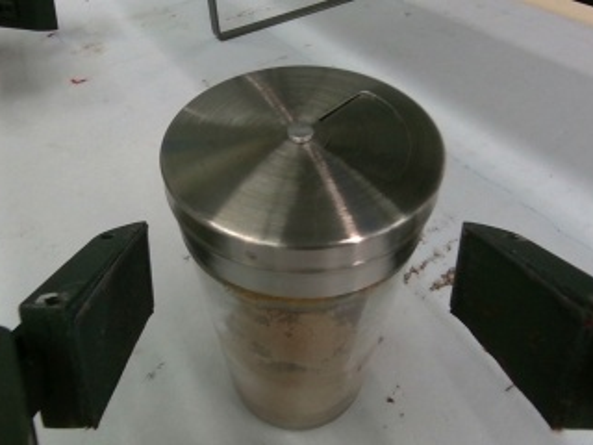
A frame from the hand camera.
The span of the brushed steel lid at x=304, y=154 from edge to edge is 0.043 m.
